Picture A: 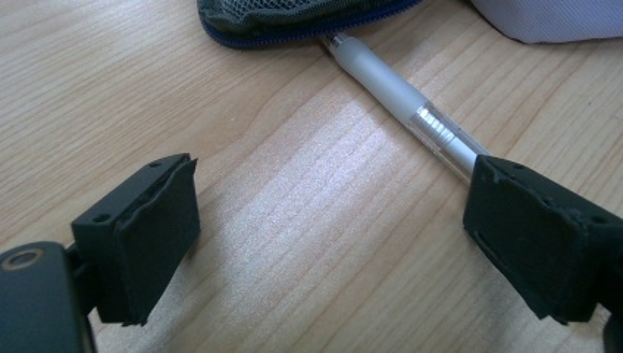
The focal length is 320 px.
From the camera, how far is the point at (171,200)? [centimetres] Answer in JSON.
{"estimate_cm": 7.6}

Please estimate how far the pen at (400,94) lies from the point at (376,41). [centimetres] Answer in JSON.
{"estimate_cm": 3.6}

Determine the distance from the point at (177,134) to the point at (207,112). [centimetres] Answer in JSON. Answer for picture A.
{"estimate_cm": 1.4}

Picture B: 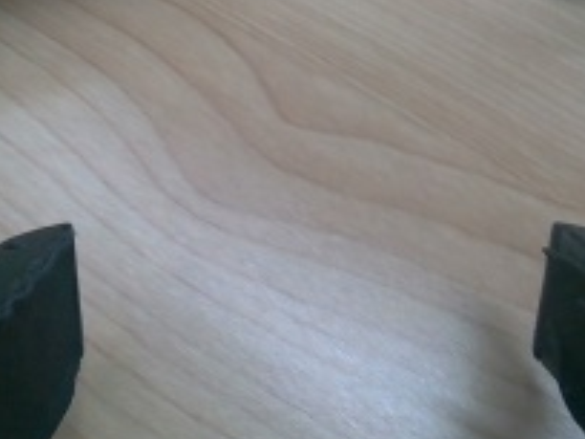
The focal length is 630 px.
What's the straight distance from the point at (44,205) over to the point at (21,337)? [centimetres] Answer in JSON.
{"estimate_cm": 5.6}

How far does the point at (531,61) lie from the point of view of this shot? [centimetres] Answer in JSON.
{"estimate_cm": 14.3}

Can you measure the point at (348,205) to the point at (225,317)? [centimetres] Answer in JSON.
{"estimate_cm": 3.3}

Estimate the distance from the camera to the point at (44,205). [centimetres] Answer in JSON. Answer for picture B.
{"estimate_cm": 12.0}

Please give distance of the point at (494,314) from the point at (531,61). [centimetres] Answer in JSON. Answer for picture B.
{"estimate_cm": 6.2}

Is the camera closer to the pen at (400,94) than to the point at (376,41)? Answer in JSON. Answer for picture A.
{"estimate": true}

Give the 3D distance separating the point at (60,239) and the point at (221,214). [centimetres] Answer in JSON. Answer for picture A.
{"estimate_cm": 4.9}

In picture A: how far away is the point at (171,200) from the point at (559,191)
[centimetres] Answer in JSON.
{"estimate_cm": 8.6}

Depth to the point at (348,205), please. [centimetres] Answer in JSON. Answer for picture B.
{"estimate_cm": 12.3}

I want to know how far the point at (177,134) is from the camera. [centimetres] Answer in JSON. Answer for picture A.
{"estimate_cm": 11.3}

